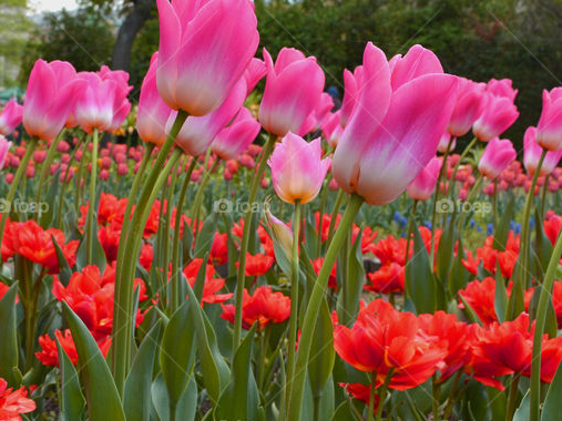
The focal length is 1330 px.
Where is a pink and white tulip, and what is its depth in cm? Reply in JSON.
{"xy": [390, 130], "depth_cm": 76.1}
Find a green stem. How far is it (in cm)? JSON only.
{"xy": [132, 257], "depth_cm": 85.6}
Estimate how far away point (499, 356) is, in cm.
113.6
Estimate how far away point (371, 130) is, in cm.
76.5
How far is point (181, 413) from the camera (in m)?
1.19
